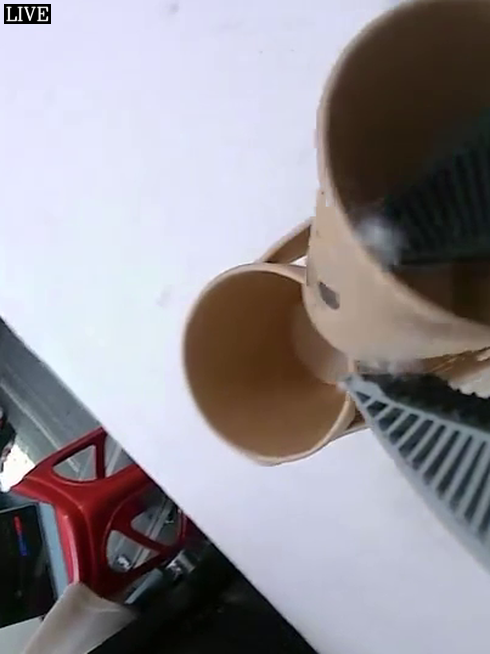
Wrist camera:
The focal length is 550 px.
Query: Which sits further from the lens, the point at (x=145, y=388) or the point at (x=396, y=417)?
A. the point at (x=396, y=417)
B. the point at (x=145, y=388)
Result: B
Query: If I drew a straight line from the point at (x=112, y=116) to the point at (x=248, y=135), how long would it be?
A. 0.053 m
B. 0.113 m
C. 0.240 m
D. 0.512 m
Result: B
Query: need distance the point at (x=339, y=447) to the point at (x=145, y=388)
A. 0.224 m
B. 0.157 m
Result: B
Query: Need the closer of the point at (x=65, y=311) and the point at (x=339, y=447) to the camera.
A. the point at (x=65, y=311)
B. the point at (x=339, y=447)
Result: B
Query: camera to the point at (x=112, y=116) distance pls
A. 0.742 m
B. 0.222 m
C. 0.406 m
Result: C
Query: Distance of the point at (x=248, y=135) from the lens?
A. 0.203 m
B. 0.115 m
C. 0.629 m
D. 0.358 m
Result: D
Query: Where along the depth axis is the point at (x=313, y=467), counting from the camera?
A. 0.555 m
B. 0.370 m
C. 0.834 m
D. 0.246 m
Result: B
